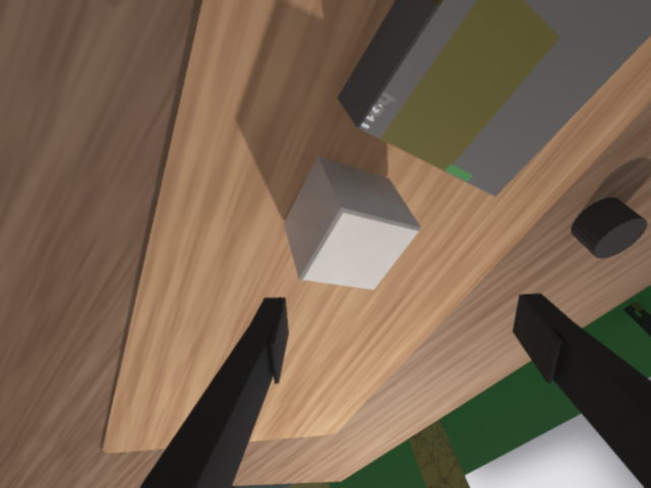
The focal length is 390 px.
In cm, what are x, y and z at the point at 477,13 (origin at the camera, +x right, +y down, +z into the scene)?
(5.2, -7.8, 13.1)

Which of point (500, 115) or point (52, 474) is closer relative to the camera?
point (500, 115)

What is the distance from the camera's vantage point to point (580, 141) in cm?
22.6

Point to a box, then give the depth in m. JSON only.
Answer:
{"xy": [487, 77], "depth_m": 0.149}

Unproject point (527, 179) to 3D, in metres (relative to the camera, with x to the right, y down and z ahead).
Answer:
(0.124, -0.040, 0.237)

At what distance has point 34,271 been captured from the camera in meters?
0.20

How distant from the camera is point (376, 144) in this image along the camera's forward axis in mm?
193

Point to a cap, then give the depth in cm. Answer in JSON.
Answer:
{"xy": [608, 228], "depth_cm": 26.1}

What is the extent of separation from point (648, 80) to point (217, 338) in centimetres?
29.8

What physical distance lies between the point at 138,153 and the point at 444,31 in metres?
0.13

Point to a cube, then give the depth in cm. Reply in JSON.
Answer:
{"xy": [348, 226], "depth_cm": 16.5}

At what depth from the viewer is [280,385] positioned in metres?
0.34

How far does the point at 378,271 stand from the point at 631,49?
0.14 meters

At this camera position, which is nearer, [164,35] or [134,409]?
[164,35]

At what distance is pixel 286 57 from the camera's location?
0.506 feet

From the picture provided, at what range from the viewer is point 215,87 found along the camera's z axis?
15.5 centimetres

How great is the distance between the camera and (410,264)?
0.27 m

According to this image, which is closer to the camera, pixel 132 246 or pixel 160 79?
pixel 160 79

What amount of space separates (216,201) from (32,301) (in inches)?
4.63

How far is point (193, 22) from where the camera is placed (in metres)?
0.14
